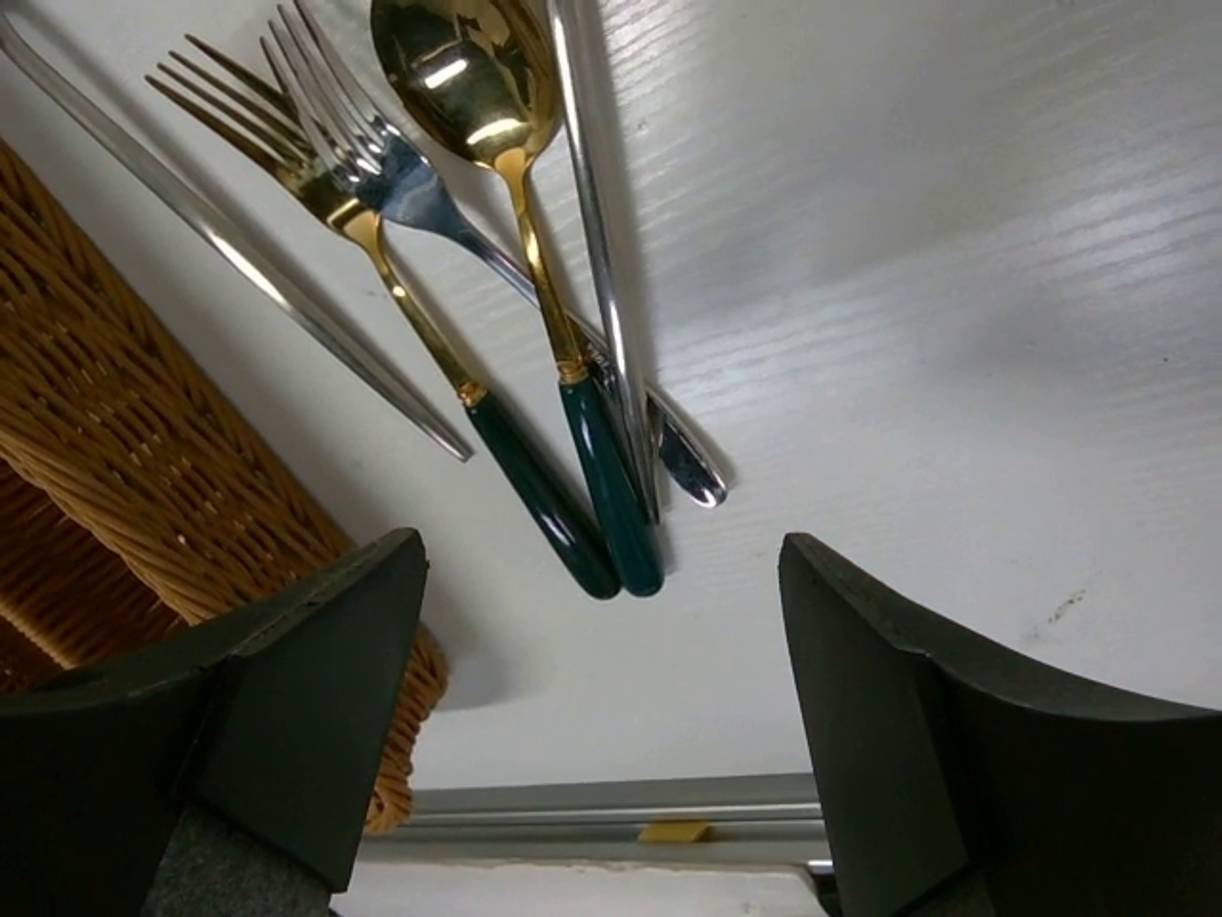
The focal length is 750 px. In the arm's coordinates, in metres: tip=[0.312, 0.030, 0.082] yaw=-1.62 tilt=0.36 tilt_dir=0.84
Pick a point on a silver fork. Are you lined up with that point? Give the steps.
Silver fork: at (392, 180)
Where the gripper would land: (682, 371)
Offset right in the image ≈ -0.073 m
Offset up in the image ≈ 0.047 m
Image right, in the arm's axes = (cos(yaw), sin(yaw)) = (cos(-1.62), sin(-1.62)) = (-0.049, -0.999)
Image up, in the arm's axes = (-sin(yaw), cos(yaw)) = (0.999, -0.049)
Move = offset right × image right + offset up × image up = -0.073 × (-0.049, -0.999) + 0.047 × (0.999, -0.049) = (0.051, 0.071) m
Goal = tip + move = (0.312, 0.030) + (0.051, 0.071) = (0.363, 0.101) m
Length of the move = √(0.051² + 0.071²) = 0.087 m
Lined up (within 0.02 m)? 0.087 ≥ 0.02, so no
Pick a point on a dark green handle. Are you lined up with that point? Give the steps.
Dark green handle: at (569, 530)
Where the gripper would land: (682, 371)
Offset right in the image ≈ -0.033 m
Offset up in the image ≈ -0.061 m
Image right, in the arm's axes = (cos(yaw), sin(yaw)) = (cos(-1.62), sin(-1.62)) = (-0.049, -0.999)
Image up, in the arm's axes = (-sin(yaw), cos(yaw)) = (0.999, -0.049)
Move = offset right × image right + offset up × image up = -0.033 × (-0.049, -0.999) + (-0.061) × (0.999, -0.049) = (-0.059, 0.036) m
Goal = tip + move = (0.312, 0.030) + (-0.059, 0.036) = (0.253, 0.066) m
Length of the move = √((-0.059)² + 0.036²) = 0.069 m
Lined up (within 0.02 m)? 0.069 ≥ 0.02, so no
